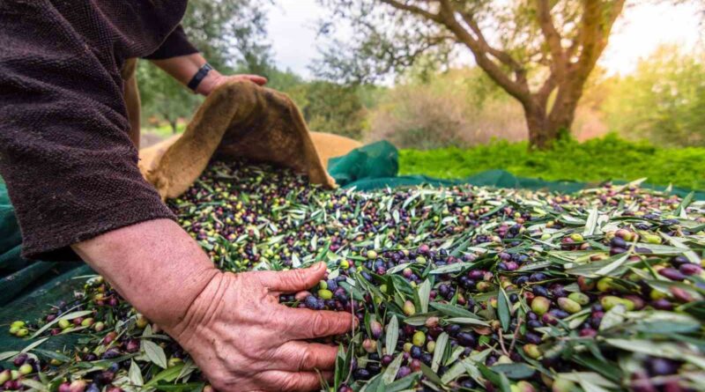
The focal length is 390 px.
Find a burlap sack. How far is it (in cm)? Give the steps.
Location: (240, 137)
Opposite edges: (141, 151), (356, 143)
Span in pixels = √((356 - 141)² + (151 - 143)²) = 215 px
True span ≈ 49.6 cm
Distance = focal length · true span / span in pixels = 390 · 49.6 / 215 = 90.0 cm
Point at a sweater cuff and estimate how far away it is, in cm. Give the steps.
Location: (91, 231)
Opposite edges: (22, 255), (165, 206)
Span in pixels = √((165 - 22)² + (255 - 206)²) = 151 px
True span ≈ 15.4 cm
Distance = focal length · true span / span in pixels = 390 · 15.4 / 151 = 39.8 cm
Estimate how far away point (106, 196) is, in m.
0.404
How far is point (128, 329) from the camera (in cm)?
50.0
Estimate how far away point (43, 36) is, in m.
0.410
